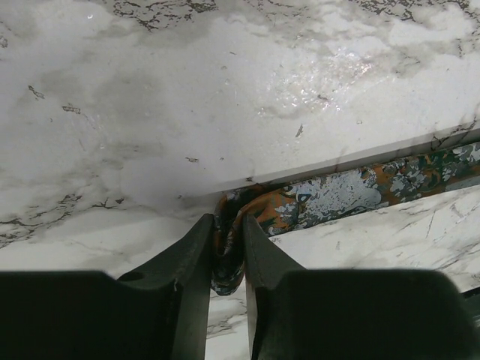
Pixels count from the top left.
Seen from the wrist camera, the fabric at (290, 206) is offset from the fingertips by 0.033 meters to the right.
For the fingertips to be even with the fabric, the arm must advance 0.013 meters.
